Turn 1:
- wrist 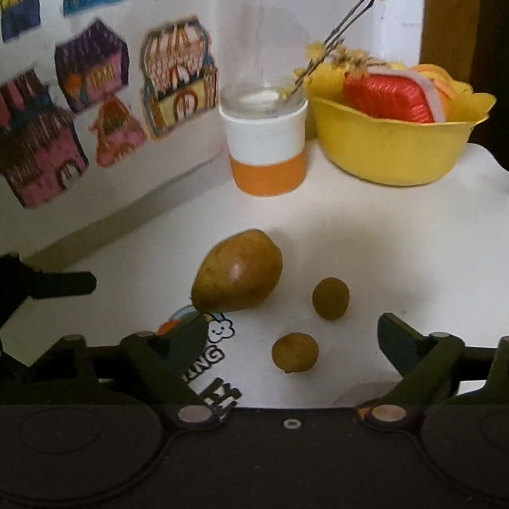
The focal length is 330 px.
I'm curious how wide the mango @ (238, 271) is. About 0.06 m
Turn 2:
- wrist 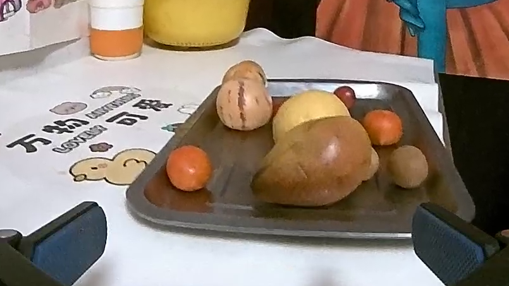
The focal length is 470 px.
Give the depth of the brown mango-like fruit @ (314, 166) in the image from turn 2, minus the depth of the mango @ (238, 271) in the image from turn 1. 0.05 m
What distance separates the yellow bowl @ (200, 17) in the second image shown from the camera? About 0.70 m
